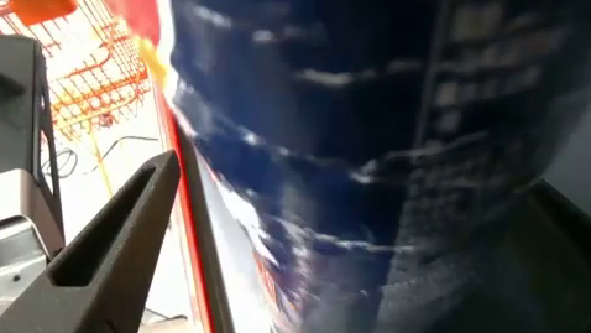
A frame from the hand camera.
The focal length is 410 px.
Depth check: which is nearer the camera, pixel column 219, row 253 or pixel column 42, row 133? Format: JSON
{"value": "pixel column 219, row 253"}
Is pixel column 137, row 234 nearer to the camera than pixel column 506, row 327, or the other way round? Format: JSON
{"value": "pixel column 137, row 234"}
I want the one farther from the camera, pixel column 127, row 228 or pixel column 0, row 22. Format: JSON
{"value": "pixel column 0, row 22"}
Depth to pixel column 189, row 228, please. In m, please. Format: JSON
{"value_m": 0.211}
